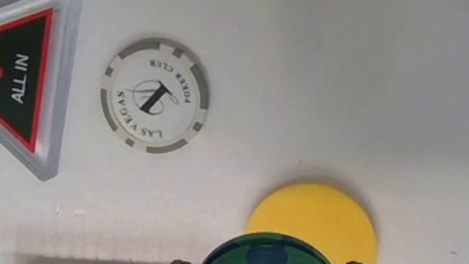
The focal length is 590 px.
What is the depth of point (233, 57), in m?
0.206
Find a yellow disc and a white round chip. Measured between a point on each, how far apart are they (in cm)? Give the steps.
Yellow disc: at (308, 211), depth ≈ 21.3 cm
White round chip: at (154, 87), depth ≈ 21.0 cm
Difference across the image ≈ 7.1 cm
Depth difference = 21.3 − 21.0 = 0.3 cm
Distance = √(difference across the image² + depth difference²) = √(7.1² + 0.3²) = 7.1 cm
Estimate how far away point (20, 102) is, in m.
0.210
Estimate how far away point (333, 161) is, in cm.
21.2
